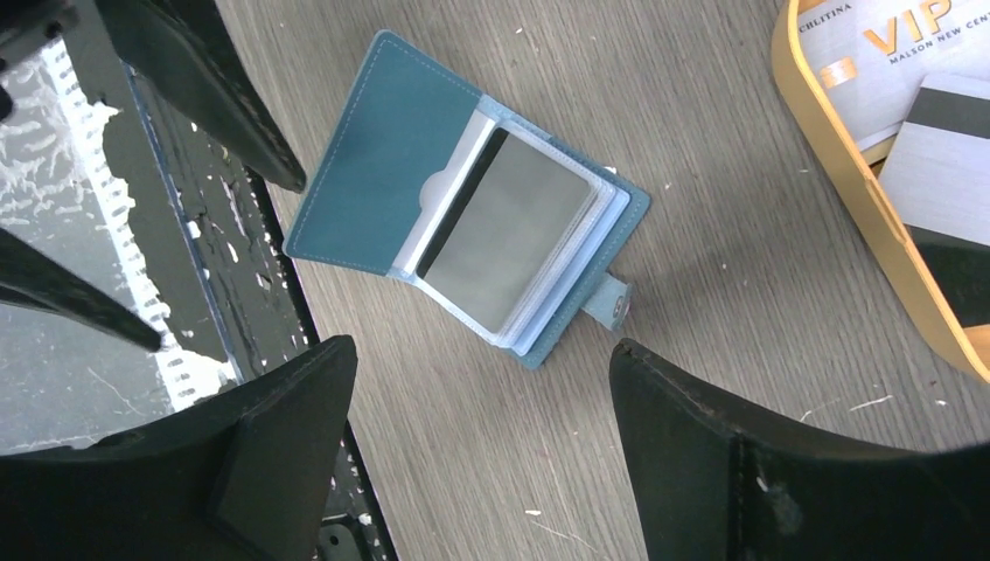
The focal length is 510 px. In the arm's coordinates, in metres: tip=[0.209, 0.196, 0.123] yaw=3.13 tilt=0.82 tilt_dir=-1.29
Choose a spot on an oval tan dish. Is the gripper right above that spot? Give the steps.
Oval tan dish: at (960, 344)
Going straight down, the gripper lands at: (540, 305)
Error right in the image ≈ 0.151 m
Error up in the image ≈ -0.002 m
Image right, in the arm's axes = (cos(yaw), sin(yaw)) = (cos(3.13), sin(3.13)) = (-1.000, 0.012)
Image up, in the arm's axes = (-sin(yaw), cos(yaw)) = (-0.012, -1.000)
Move = error right × image right + error up × image up = 0.151 × (-1.000, 0.012) + (-0.002) × (-0.012, -1.000) = (-0.151, 0.004) m
New position = tip + move = (0.209, 0.196) + (-0.151, 0.004) = (0.058, 0.200) m
Distance to move = √((-0.151)² + 0.004²) = 0.151 m
Lined up (within 0.02 m)? 0.151 ≥ 0.02, so no
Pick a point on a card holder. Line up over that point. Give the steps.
Card holder: at (401, 149)
Going straight down, the gripper lands at: (540, 305)
Error right in the image ≈ -0.060 m
Error up in the image ≈ 0.072 m
Image right, in the arm's axes = (cos(yaw), sin(yaw)) = (cos(3.13), sin(3.13)) = (-1.000, 0.012)
Image up, in the arm's axes = (-sin(yaw), cos(yaw)) = (-0.012, -1.000)
Move = error right × image right + error up × image up = -0.060 × (-1.000, 0.012) + 0.072 × (-0.012, -1.000) = (0.059, -0.073) m
New position = tip + move = (0.209, 0.196) + (0.059, -0.073) = (0.268, 0.123) m
Distance to move = √(0.059² + (-0.073)²) = 0.094 m
Lined up before the move (within 0.02 m)? 0.094 ≥ 0.02, so no
